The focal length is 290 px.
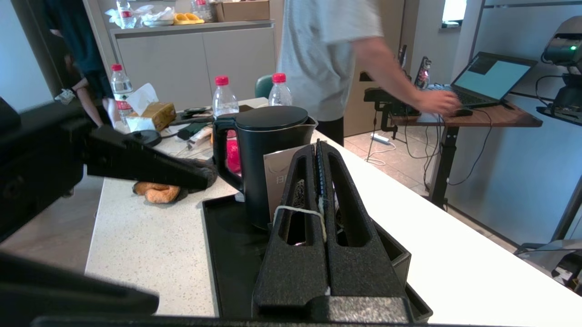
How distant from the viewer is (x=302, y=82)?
1.068 metres

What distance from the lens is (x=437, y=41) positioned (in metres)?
3.252

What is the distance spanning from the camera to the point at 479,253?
436 millimetres

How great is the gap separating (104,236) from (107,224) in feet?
0.117

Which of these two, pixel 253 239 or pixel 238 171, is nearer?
pixel 253 239

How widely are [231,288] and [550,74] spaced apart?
1.344m

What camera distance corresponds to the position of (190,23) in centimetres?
198.1

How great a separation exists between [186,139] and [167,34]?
4.401ft

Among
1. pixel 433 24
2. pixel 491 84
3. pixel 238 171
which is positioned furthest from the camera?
pixel 433 24

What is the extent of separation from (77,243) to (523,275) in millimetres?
2206

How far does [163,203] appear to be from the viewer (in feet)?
2.007

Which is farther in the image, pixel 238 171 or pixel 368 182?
pixel 238 171

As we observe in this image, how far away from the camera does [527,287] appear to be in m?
0.380

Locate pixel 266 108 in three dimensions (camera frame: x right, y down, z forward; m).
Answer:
(-0.046, -0.103, 0.519)

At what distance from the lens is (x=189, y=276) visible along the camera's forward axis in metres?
0.436

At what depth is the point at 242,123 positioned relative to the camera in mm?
458

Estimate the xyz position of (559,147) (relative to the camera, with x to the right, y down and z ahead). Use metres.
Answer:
(1.083, -0.076, 1.173)
